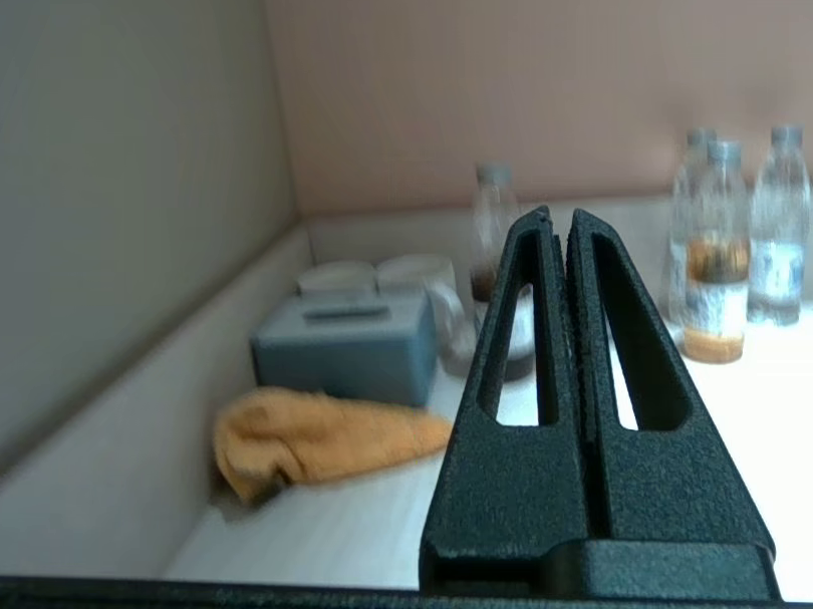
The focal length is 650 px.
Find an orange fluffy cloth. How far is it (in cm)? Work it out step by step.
Pixel: (296, 436)
Edge pixels: (214, 455), (404, 407)
Apparent size = √((404 - 214)² + (455 - 407)²) = 196 px
True size ≈ 16.3 cm
Distance = focal length × true size / apparent size = 650 × 16.3 / 196 = 54.1 cm
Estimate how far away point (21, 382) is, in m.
0.366
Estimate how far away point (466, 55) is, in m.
0.741
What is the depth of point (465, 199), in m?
0.801
